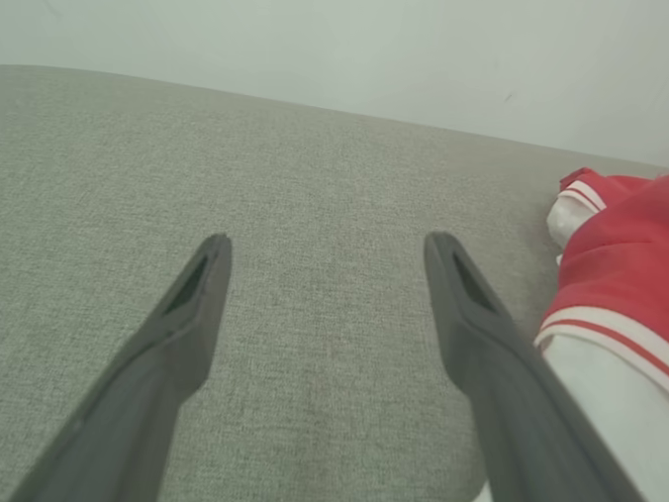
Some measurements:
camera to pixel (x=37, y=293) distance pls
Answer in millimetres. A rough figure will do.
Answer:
208
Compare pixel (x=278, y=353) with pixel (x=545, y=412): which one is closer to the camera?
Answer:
pixel (x=545, y=412)
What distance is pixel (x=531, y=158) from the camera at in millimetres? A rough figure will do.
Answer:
426
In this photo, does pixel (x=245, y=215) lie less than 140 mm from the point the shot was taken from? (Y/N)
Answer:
N
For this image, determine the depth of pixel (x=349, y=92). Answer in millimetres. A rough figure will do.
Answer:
613
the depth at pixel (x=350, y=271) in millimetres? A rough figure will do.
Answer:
251
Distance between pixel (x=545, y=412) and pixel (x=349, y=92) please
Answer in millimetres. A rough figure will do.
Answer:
592
